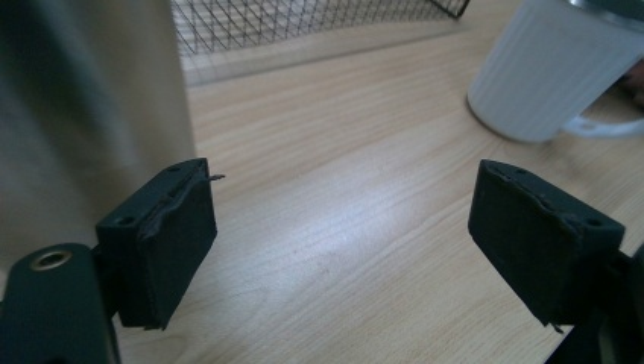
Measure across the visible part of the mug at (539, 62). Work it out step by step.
Real size ~ 7.8 cm
Opposite edges: (500, 38), (595, 98)
Apparent size = sqrt((595 - 500)**2 + (98 - 38)**2) = 112 px
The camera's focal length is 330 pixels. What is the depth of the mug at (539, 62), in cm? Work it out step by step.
Depth = focal length * real size / apparent size = 330 * 7.8 / 112 = 23.0 cm
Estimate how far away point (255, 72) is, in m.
0.263
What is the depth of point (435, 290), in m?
0.175
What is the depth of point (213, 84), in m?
0.245
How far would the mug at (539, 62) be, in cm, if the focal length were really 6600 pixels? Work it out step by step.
Depth = focal length * real size / apparent size = 6600 * 7.8 / 112 = 459.6 cm
